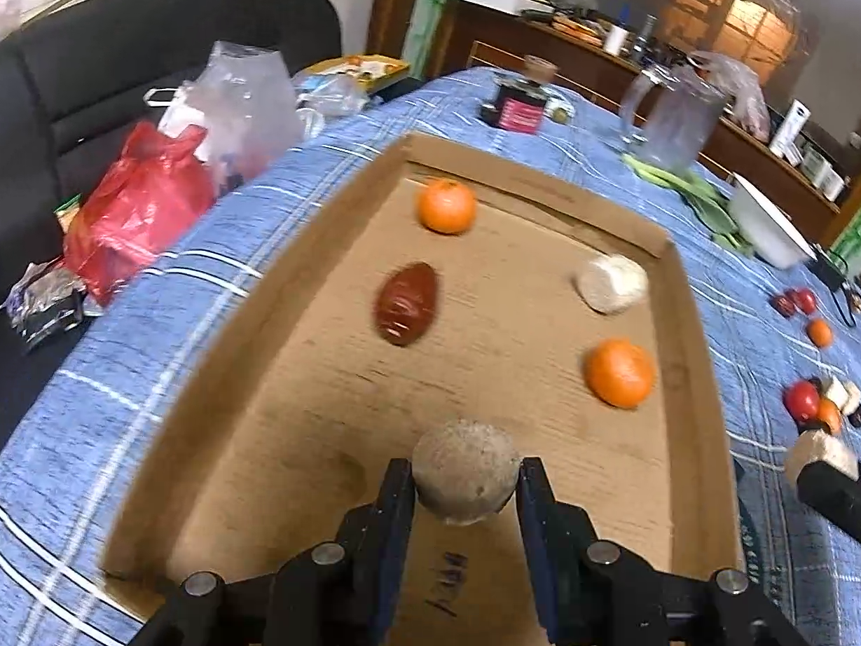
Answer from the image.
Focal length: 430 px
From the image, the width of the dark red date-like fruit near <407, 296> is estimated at 2.8 centimeters.
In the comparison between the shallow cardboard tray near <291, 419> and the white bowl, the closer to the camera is the shallow cardboard tray.
